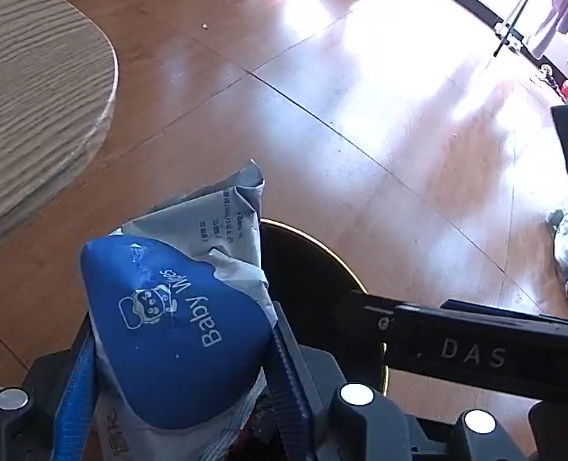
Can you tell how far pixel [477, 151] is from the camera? Pixel [477, 151] lies at roughly 124.6cm from the camera.
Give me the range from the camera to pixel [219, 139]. In this image, the depth of pixel [219, 139] is roughly 81.0cm.
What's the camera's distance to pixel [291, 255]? Looking through the camera, pixel [291, 255] is about 42.7cm away.
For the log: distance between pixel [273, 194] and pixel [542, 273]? Pixel [273, 194] and pixel [542, 273] sit about 83.3cm from each other.
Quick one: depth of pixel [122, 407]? The depth of pixel [122, 407] is 9.6cm.
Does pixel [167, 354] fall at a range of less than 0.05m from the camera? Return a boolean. false
